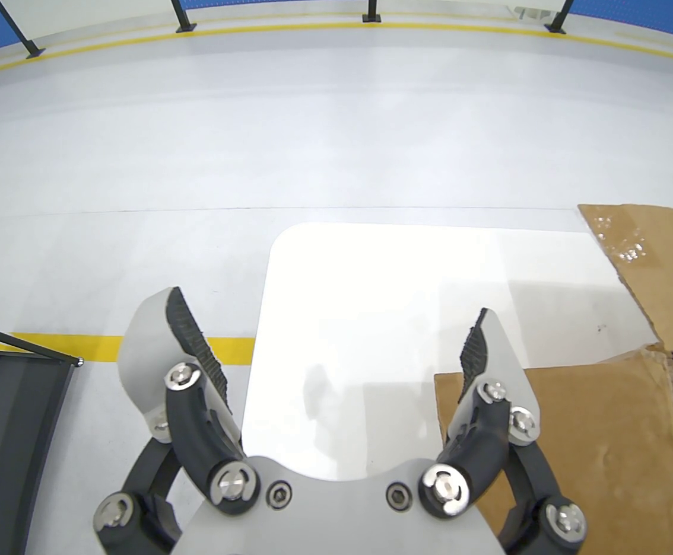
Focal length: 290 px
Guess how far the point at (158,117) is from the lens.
63.9 in
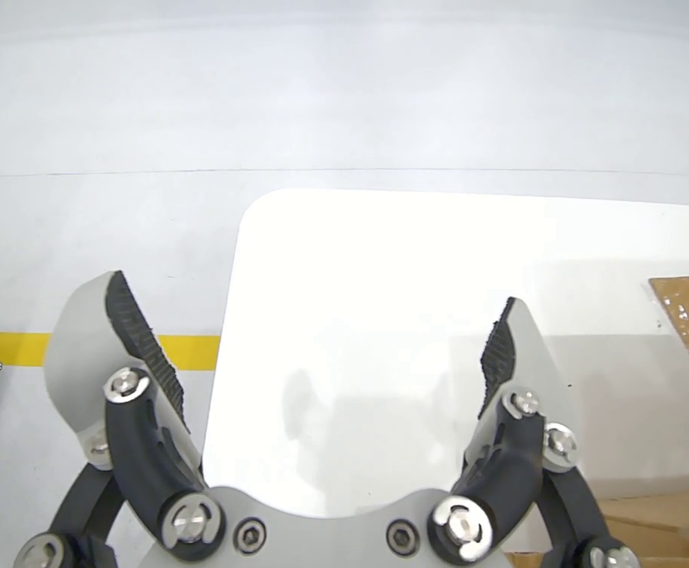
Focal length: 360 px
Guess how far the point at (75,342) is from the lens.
3.2 in
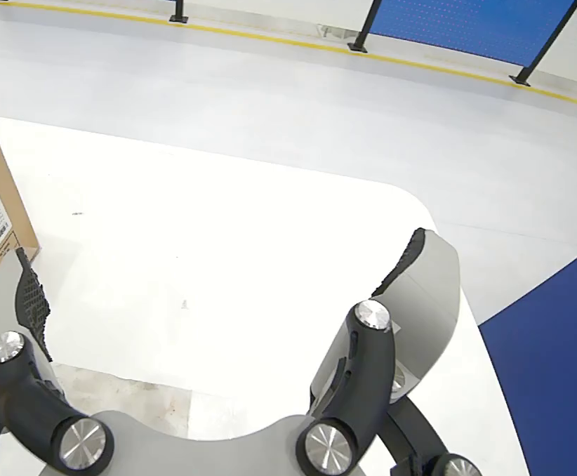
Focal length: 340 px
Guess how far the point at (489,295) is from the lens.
55.1 in
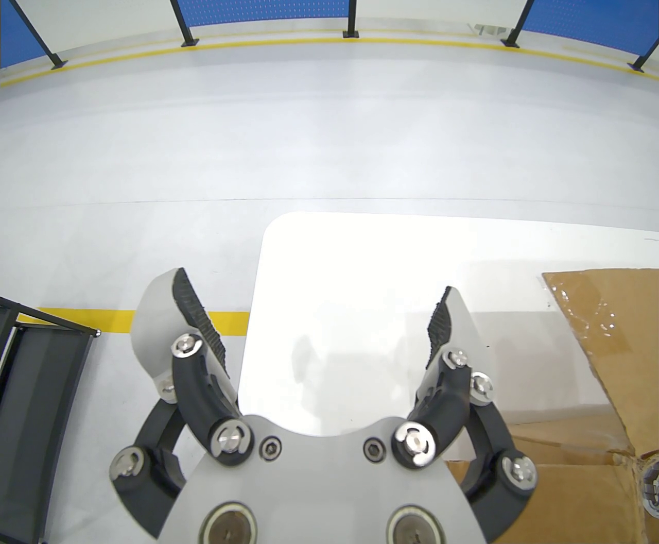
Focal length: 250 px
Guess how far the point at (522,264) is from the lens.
13.2 in
